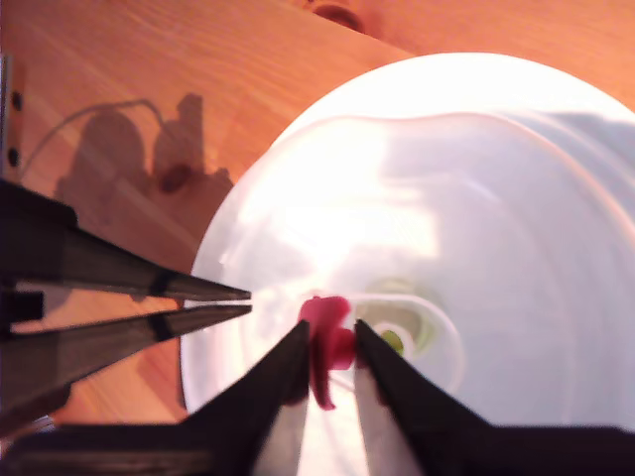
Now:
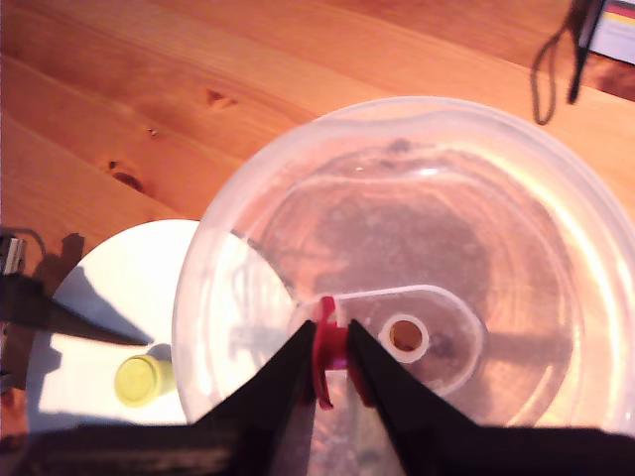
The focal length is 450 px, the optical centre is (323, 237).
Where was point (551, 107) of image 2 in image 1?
out of view
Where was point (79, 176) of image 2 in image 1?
[265, 20]
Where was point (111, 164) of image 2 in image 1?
out of view
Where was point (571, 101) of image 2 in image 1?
out of view
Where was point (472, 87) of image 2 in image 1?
out of view
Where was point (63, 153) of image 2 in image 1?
out of view
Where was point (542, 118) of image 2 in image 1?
out of view
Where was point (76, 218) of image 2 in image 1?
[265, 82]
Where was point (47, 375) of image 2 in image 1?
hidden
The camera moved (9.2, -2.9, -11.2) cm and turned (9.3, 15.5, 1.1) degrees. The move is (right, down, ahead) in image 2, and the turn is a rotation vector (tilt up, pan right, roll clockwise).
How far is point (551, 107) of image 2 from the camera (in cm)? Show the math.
Same point in image 1: out of view, so can't triangulate
Depth by eye ≈ 27.8 cm
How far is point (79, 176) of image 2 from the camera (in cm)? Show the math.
Same point in image 1: (265, 20)
Lens distortion: small
Without the rotation = (265, 20) rotated by (-9.3, -15.5, -1.1) degrees = (138, 95)
Shift in y = 95 − 176 = -81 px
Pixels from centre = 95 − 237 = -142 px
Depth = (focal length × move down − pixels from centre × move ahead) ÷ shift = (450 × (-2.9) − (-142) × (-11.2)) ÷ (-81) = (-1305 − 1590.4) ÷ (-81) = -2895.4 ÷ (-81) = 35.7 cm
